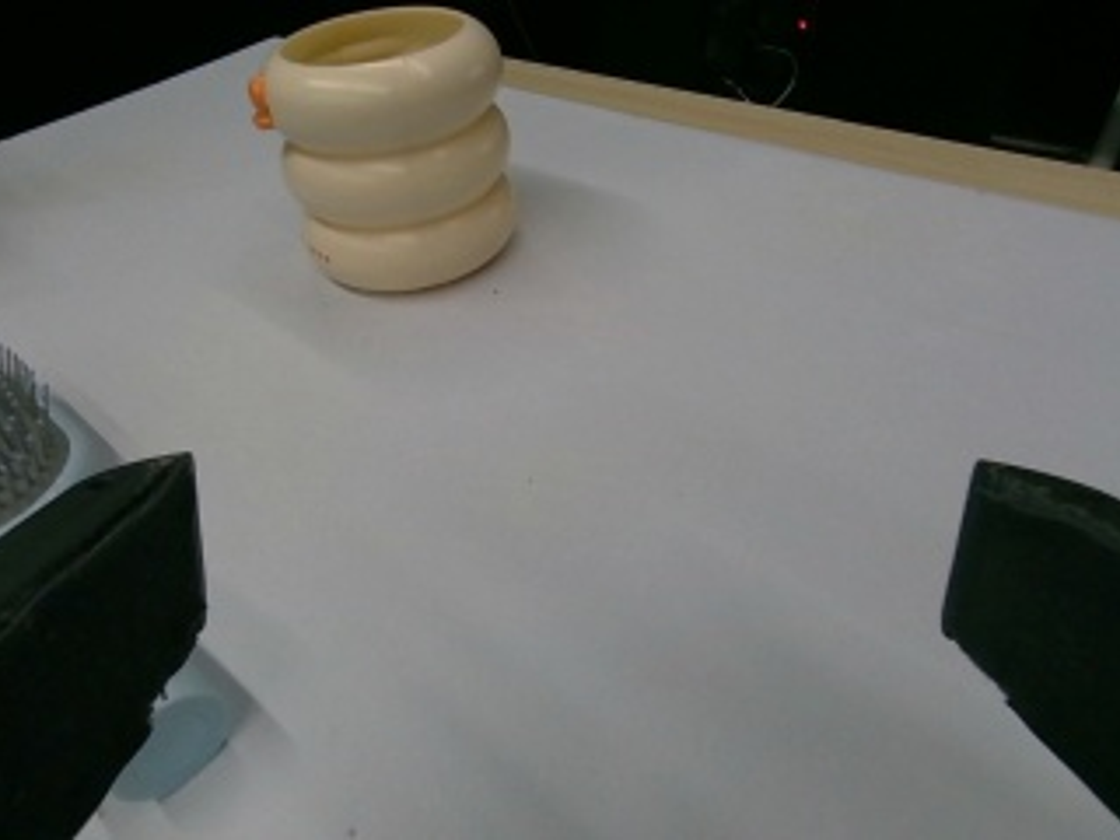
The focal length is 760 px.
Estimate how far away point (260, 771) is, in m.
0.19
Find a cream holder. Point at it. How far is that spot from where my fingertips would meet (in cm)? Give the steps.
Where the fingertips would meet: at (556, 464), depth ≈ 11.2 cm
Cream holder: at (376, 85), depth ≈ 28.8 cm
Ahead = object depth − fingertip depth = 28.8 − 11.2 = 17.6 cm
Right of the fingertips ≈ -5.4 cm
Down from the fingertips ≈ -13.3 cm
Total distance = √(ahead² + right² + down²) = √(17.6² + (-5.4)² + (-13.3)²) = 22.7 cm
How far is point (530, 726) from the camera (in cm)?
19.3
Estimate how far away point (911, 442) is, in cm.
24.8
